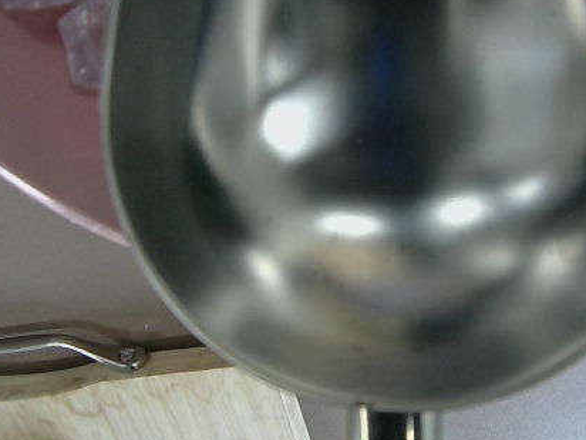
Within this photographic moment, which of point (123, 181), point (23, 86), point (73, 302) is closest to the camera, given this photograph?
point (123, 181)

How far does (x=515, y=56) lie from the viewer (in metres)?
0.12

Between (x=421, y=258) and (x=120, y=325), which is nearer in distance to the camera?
(x=421, y=258)

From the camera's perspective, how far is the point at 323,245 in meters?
0.13

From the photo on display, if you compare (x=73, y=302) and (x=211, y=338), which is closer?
(x=211, y=338)

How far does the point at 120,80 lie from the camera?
117 millimetres

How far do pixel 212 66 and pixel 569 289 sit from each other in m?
0.08

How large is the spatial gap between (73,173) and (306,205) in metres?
0.06

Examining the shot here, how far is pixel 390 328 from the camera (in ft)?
0.40

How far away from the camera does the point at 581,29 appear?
123mm

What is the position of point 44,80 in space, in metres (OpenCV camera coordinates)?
(-0.062, -0.035, 0.167)

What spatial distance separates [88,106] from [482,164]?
0.10 m

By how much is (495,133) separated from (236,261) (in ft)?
0.18

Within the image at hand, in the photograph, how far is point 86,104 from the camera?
0.17 metres

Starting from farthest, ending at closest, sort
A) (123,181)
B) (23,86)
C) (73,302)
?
1. (73,302)
2. (23,86)
3. (123,181)

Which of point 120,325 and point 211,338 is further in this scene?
point 120,325

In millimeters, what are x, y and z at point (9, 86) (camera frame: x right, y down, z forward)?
(-68, -32, 160)

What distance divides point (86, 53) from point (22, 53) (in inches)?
0.59

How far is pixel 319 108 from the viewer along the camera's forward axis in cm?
12.8

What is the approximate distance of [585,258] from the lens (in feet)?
0.40

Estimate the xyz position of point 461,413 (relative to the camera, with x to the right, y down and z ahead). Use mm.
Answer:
(77, 89, 303)

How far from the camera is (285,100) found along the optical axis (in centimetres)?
12.8

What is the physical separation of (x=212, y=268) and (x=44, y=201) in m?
0.05
